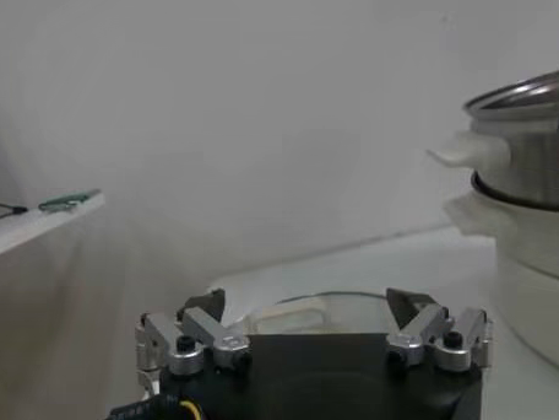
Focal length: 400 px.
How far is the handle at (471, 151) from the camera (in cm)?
31.8
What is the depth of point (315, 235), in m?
0.71
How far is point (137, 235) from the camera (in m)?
0.75
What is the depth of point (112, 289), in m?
0.78
